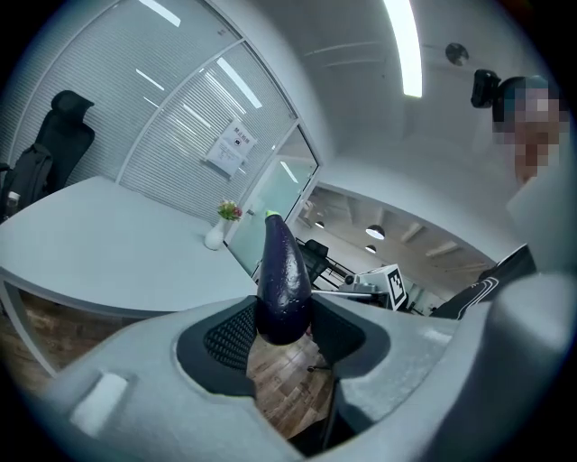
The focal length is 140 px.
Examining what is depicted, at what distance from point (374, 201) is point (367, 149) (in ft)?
3.690

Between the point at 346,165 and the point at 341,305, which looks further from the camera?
the point at 346,165

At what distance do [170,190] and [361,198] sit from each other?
2390 millimetres

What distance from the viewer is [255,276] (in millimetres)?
2167

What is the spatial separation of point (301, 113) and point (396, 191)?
1713mm

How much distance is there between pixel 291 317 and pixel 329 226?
5920 mm

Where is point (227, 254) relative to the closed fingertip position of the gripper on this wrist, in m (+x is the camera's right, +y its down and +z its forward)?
(-0.393, 0.104, 0.723)

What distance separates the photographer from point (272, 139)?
1.412 metres

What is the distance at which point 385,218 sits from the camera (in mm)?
4146

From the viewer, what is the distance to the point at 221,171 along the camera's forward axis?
3.861 feet

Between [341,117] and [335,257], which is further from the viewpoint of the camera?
[335,257]

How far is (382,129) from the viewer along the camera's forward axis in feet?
6.082

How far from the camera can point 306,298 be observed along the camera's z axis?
95 millimetres

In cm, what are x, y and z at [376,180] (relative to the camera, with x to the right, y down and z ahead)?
(139.4, -77.8, 184.0)

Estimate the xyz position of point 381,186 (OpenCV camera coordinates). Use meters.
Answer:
(1.427, -0.656, 1.766)

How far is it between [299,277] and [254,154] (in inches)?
61.01

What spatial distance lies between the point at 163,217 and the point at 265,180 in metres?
1.228

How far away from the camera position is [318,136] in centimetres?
188.9

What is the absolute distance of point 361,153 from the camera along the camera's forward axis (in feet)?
6.994

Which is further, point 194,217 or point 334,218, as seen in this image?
point 334,218

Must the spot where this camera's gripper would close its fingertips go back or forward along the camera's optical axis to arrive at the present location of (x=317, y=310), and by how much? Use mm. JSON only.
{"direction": "back", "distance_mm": 24}

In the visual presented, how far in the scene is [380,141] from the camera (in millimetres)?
2006

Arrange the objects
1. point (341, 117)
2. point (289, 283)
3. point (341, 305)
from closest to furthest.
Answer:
point (341, 305) → point (289, 283) → point (341, 117)

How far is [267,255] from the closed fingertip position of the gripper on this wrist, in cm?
4.0

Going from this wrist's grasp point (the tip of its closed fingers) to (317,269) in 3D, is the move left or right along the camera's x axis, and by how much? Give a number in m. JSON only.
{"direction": "right", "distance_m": 0.404}

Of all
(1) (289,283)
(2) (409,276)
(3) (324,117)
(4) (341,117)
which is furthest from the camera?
(2) (409,276)

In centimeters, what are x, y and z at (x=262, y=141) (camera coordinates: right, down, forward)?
(-26.8, -97.6, 133.6)
